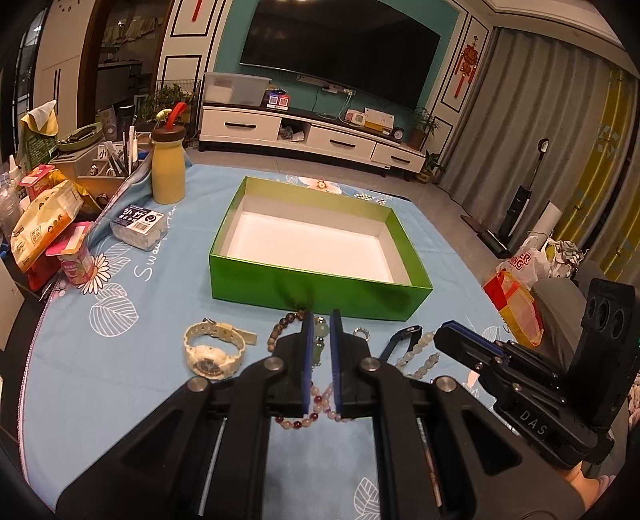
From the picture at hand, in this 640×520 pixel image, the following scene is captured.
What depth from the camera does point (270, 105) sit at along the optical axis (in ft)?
5.284

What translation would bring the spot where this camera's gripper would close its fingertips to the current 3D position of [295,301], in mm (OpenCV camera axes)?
(-29, 22, 161)

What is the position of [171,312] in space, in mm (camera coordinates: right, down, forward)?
(-177, 70, 250)

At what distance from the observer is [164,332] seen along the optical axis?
0.746ft

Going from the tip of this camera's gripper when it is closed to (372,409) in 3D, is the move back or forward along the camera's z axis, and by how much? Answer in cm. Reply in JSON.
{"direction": "back", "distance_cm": 6.5}

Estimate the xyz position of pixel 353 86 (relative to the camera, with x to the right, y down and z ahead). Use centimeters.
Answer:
(29.3, -147.2, 178.8)

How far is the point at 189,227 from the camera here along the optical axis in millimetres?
365

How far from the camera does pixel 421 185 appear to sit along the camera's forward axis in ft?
8.133

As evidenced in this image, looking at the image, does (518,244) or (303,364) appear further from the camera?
(518,244)

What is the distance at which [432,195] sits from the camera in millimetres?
2347

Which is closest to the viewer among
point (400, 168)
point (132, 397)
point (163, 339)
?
point (132, 397)

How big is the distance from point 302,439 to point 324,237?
330 millimetres

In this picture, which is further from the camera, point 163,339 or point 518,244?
point 518,244

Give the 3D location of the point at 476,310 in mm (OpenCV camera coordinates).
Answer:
(312, 113, 410)

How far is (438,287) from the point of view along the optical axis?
0.430 metres

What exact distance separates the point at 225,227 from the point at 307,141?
1770 mm

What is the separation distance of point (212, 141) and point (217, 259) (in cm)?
180.3

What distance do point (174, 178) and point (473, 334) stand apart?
1.586 feet

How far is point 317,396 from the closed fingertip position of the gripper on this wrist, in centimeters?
14.8

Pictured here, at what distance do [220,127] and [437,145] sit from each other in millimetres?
2280

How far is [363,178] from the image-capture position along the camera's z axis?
6.789 feet

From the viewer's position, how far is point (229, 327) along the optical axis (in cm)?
24.2

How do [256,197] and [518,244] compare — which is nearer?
[256,197]

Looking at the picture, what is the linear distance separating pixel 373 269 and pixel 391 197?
36.5 centimetres

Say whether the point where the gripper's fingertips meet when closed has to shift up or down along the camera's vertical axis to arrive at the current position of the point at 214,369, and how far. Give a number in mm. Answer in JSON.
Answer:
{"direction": "down", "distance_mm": 75}

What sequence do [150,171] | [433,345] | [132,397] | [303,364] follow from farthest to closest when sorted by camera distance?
[150,171] → [433,345] → [132,397] → [303,364]

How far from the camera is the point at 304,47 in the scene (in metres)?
1.467
